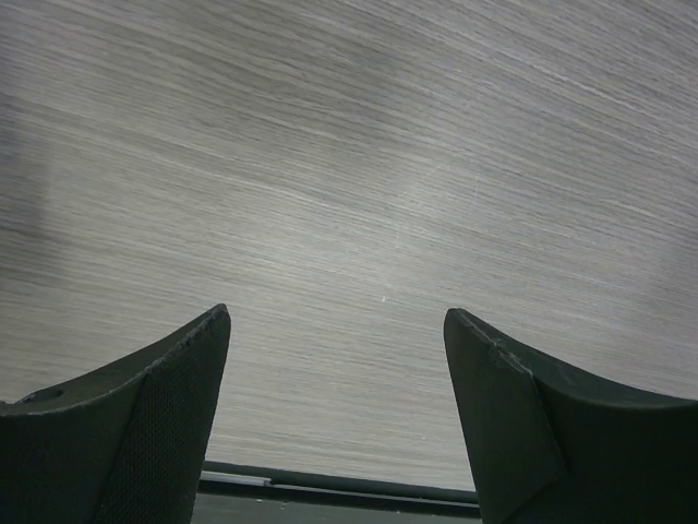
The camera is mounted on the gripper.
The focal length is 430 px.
The estimated depth of the surface at (191, 218) from the camera is 236 mm.
In camera coordinates, the surface at (639, 110) has a depth of 242 mm.
Measured point to point, the surface at (557, 57) and the surface at (401, 222) are 119 mm apart.
Measured from the camera, the surface at (401, 222) is 255 mm away.
